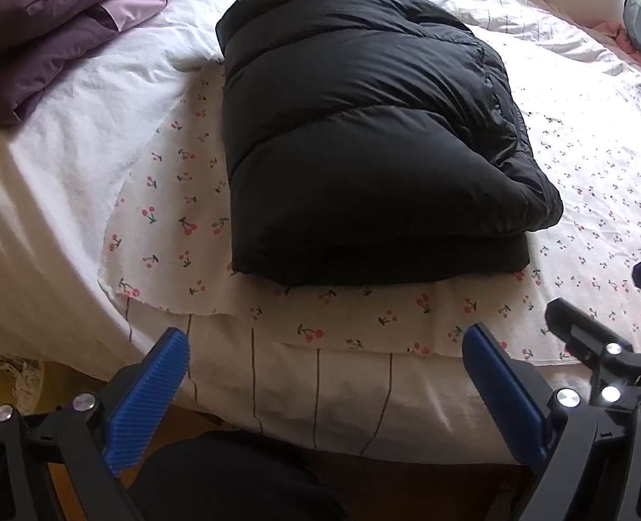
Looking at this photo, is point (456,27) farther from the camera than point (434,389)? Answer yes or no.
Yes.

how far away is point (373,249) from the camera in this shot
Around 0.228 meters.

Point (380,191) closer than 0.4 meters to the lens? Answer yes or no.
Yes.

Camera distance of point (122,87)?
Around 0.265 meters.

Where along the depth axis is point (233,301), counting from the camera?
Around 0.226 meters.

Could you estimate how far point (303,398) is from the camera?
Around 0.241 meters.

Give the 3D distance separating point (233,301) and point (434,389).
Around 0.164 meters.

